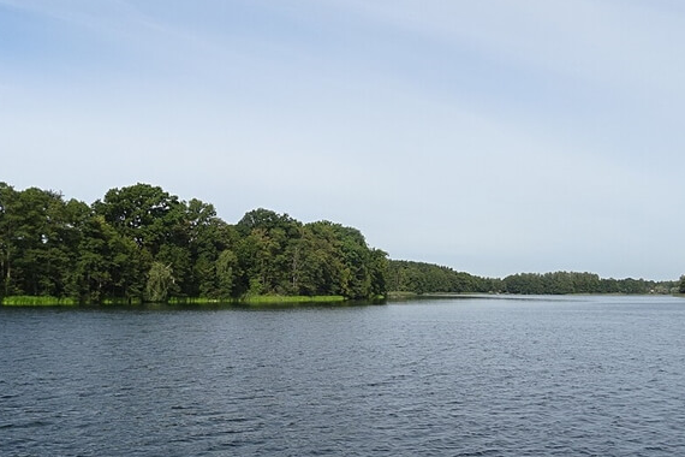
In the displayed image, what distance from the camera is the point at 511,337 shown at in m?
75.2

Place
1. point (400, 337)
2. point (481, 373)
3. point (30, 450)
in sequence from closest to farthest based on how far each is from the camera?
point (30, 450) → point (481, 373) → point (400, 337)

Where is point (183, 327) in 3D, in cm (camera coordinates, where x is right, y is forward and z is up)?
(-1841, 7303, -1159)

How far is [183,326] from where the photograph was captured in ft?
245

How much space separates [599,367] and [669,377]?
18.5ft

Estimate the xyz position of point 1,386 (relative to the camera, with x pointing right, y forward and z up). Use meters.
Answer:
(-17.84, 32.56, -8.32)

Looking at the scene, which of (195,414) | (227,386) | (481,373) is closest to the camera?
(195,414)

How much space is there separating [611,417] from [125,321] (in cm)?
6249

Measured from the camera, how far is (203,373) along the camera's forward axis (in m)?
39.7

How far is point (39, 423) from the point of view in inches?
988

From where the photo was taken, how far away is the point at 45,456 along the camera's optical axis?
20859mm

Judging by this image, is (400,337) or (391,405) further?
(400,337)

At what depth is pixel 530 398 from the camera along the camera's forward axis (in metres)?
34.6

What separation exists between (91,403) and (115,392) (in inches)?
113

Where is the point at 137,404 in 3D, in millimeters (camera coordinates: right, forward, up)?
(-9770, 29813, -8438)

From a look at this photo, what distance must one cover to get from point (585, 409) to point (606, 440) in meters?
6.51

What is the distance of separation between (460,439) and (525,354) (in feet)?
112

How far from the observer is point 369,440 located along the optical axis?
80.3ft

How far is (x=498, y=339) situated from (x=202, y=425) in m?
51.2

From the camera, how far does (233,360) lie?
46.2m

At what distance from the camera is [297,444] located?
23.6 meters

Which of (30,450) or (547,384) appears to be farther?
(547,384)

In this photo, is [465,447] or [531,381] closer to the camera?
[465,447]
